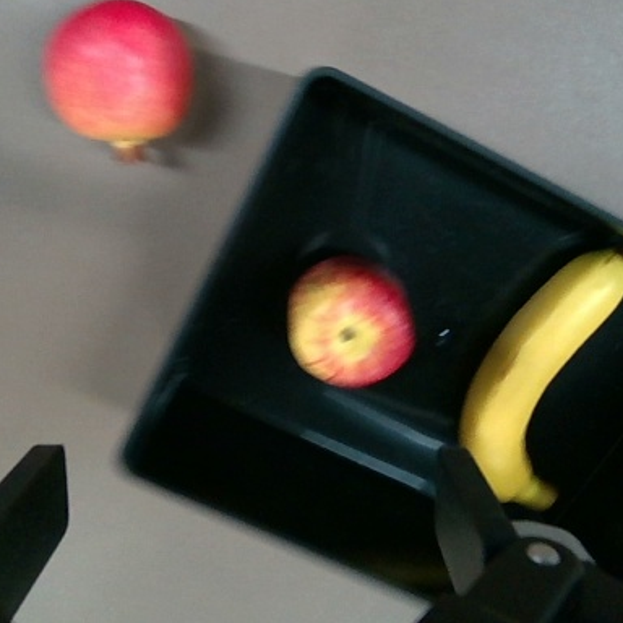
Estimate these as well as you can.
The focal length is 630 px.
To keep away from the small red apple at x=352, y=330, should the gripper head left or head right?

Left

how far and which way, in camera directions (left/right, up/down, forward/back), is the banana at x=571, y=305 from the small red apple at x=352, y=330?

13.2 centimetres right, 1.1 centimetres up, 2.2 centimetres forward

